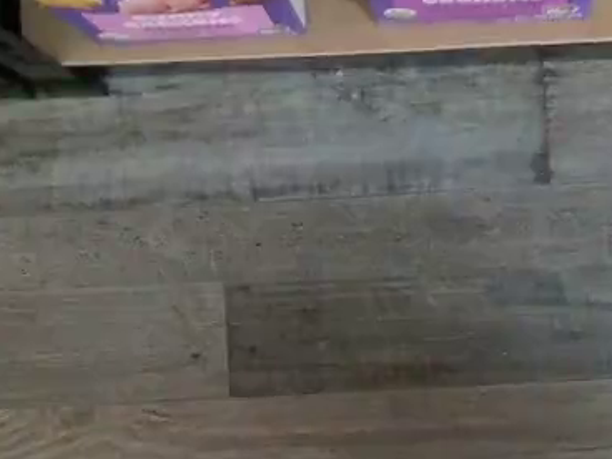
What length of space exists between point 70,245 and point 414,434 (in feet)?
0.947

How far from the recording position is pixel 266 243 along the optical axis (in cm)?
73.7

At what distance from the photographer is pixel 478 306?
2.322 ft

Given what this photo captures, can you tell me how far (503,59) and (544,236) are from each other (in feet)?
0.434

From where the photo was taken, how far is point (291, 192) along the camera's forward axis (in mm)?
738

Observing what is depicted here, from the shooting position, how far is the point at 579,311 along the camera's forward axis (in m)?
0.696

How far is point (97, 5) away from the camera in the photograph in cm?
58.7

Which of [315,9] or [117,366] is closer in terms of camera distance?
[315,9]

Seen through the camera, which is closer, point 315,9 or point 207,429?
point 315,9

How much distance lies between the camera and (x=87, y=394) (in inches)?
29.38

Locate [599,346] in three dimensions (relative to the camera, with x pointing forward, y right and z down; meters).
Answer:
(0.691, 0.207, 0.082)

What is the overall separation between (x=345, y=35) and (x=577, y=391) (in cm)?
29.3

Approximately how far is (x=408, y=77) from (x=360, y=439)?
0.265 meters

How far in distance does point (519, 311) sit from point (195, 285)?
0.777 feet

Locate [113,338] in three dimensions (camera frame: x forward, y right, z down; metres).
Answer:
(0.747, -0.140, 0.080)

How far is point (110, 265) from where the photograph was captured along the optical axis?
0.753 meters

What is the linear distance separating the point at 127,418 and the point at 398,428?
0.651 ft

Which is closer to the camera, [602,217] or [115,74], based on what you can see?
[602,217]

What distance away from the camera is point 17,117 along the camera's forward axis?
77.7 cm

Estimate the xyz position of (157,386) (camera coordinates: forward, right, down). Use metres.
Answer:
(0.739, -0.108, 0.115)

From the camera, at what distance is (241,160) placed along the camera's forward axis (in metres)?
0.747
